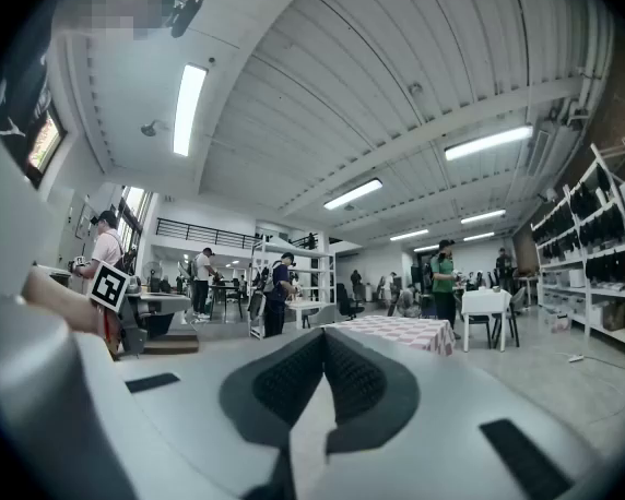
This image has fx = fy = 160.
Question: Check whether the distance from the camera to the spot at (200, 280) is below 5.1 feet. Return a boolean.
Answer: False

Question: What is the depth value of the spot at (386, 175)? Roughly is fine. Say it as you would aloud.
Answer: Nine feet

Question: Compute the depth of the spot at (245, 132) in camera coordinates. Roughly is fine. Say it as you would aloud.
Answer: Six feet

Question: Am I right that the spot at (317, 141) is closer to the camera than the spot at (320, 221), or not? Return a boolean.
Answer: True

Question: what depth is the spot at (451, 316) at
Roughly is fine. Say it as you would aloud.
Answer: Six feet

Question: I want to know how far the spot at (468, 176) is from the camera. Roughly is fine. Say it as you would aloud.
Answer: Seven feet

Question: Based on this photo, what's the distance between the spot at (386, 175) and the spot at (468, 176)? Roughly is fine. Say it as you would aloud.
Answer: Six feet

